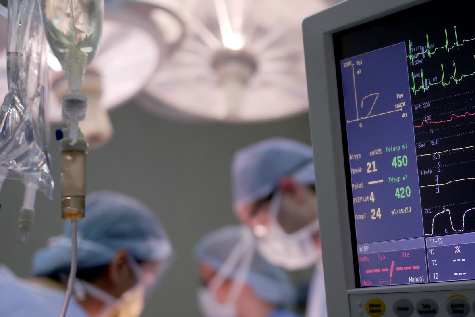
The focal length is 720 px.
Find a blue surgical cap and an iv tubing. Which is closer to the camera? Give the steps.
Blue surgical cap: pixel (106, 234), depth ≈ 134.3 cm
Iv tubing: pixel (65, 301), depth ≈ 53.3 cm
Compare the depths: 53.3 < 134.3
Closer to the camera: iv tubing
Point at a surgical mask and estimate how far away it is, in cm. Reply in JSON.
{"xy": [222, 274], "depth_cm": 147.2}
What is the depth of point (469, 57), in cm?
46.8
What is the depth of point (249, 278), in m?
1.491
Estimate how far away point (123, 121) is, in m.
1.405
